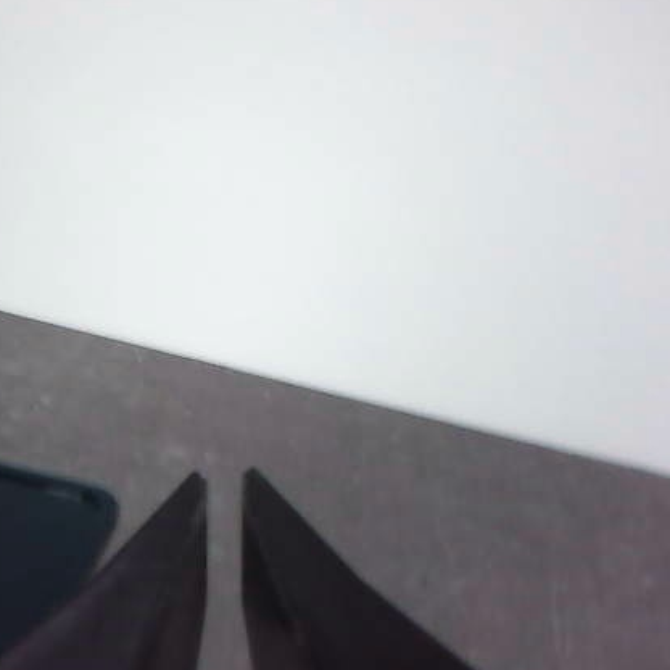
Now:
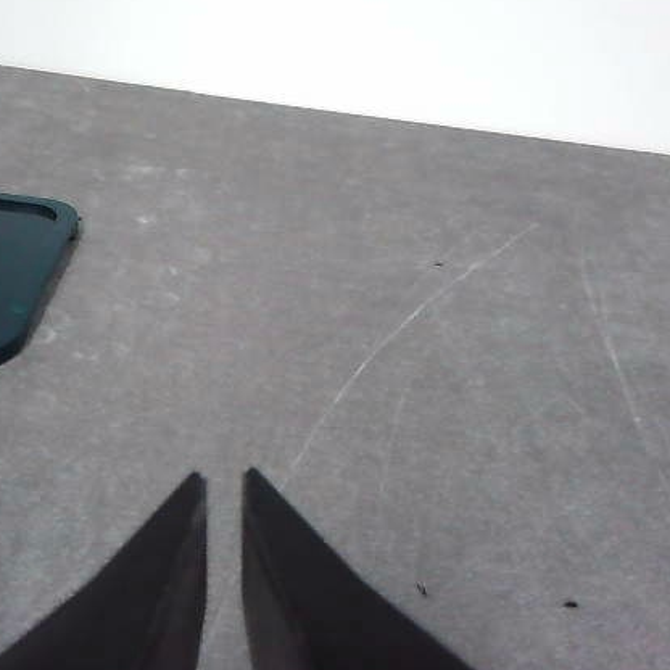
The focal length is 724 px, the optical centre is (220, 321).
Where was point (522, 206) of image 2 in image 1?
[509, 522]
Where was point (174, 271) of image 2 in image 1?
hidden
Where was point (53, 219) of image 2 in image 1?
[96, 507]
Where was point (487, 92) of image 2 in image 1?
[486, 398]
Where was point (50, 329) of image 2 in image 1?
hidden
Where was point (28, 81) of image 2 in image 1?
[91, 347]
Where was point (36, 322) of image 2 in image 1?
hidden
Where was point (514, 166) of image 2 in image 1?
[507, 473]
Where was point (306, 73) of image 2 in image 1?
[329, 363]
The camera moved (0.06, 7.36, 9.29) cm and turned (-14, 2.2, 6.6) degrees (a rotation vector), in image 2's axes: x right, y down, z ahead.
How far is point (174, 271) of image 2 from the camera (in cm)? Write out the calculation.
Match in image 1: hidden, so can't triangulate
Estimated depth ≈ 40.8 cm
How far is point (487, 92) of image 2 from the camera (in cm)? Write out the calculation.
Match in image 1: (486, 398)
Lens distortion: small
With the camera's turn undone = (486, 398) rotated by (14, -2.2, -6.6) degrees = (454, 191)
Disparity in y = 191 - 92 = 99 px
Pixels from centre = 191 - 321 = -130 px
Depth = (focal length · move down - pixels from centre · move ahead) / disparity = (724 · 7.36 - (-130) · 9.29) / 99 = (5328.64 - (-1207.7)) / 99 = 6536.34 / 99 = 66.0 cm
